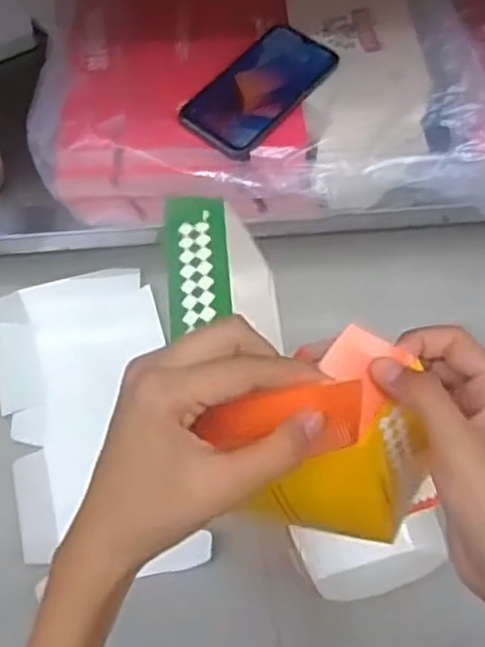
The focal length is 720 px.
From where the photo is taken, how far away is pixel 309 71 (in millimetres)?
689

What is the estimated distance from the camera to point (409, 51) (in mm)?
707

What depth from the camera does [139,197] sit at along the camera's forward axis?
66.5 centimetres

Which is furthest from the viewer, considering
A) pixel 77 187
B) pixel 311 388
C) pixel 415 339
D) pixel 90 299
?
pixel 90 299

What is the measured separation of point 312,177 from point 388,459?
35.9 cm

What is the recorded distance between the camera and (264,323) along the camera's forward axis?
0.479 meters

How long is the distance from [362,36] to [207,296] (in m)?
0.470

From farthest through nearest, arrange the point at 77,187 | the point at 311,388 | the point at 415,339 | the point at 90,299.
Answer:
the point at 90,299 > the point at 77,187 > the point at 415,339 > the point at 311,388

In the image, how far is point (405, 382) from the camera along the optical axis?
1.092 ft

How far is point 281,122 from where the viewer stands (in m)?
0.674

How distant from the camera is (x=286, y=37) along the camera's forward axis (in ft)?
2.293

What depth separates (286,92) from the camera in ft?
2.237

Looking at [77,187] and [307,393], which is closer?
[307,393]

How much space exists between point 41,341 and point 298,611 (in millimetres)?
360

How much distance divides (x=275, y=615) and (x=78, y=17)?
60.7 cm

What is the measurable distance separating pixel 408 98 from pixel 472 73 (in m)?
0.076

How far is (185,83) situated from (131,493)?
50.9 cm

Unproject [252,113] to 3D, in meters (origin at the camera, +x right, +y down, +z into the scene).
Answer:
(0.010, -0.200, 0.666)

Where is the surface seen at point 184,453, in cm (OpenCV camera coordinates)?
(-2.3, 4.8, 28.7)

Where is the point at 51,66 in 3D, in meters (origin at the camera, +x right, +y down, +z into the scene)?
(-0.190, -0.255, 0.676)

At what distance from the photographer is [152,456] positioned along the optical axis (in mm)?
285

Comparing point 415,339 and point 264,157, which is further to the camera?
point 264,157

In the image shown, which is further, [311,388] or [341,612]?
[341,612]
